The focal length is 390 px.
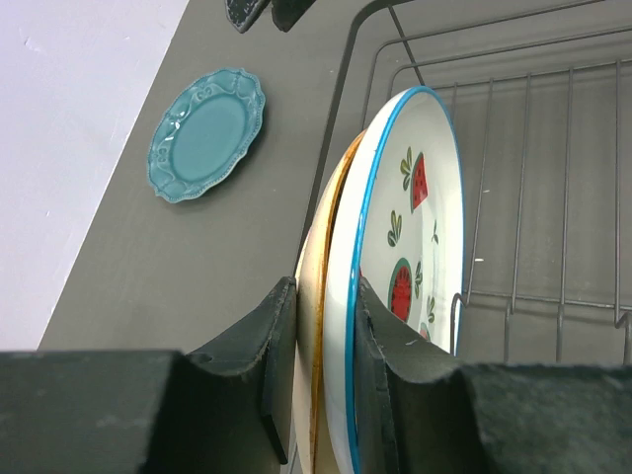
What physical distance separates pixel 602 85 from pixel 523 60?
7.1 centimetres

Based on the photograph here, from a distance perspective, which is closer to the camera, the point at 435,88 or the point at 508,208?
the point at 508,208

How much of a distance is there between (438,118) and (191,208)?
0.385m

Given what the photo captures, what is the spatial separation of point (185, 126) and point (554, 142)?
470mm

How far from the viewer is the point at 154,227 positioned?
53.2cm

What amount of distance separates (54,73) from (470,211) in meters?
0.597

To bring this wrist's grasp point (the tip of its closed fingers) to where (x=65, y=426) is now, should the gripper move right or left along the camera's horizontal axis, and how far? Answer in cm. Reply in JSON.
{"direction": "left", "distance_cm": 2.2}

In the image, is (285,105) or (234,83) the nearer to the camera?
(285,105)

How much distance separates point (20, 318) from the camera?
55.1 centimetres

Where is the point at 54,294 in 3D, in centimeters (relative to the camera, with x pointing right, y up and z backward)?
(-40.8, -8.7, -58.5)

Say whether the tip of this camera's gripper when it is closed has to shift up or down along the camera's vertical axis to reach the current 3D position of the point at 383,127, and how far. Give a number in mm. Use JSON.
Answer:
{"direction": "up", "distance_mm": 59}

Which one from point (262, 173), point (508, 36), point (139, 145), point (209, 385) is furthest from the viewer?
point (139, 145)

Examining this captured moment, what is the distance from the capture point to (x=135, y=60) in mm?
646

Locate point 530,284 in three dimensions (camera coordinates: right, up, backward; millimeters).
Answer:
(160, -36, -292)

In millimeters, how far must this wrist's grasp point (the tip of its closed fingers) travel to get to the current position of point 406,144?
86

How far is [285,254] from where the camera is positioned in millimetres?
411

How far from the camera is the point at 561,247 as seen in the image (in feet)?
0.952

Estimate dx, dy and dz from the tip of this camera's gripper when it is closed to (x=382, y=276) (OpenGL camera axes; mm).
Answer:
(28, 1, -32)

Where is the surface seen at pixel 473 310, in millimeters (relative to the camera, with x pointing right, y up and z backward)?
(121, -58, -305)

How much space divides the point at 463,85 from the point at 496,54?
0.042m

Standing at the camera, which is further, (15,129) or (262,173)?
(15,129)

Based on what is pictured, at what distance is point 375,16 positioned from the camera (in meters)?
0.465

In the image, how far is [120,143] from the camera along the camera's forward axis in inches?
25.28

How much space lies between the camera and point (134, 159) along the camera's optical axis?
614 mm

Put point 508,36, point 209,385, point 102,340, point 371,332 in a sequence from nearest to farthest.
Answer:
point 209,385 < point 371,332 < point 508,36 < point 102,340

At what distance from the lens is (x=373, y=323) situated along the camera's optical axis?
0.319 ft

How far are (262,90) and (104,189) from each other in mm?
332
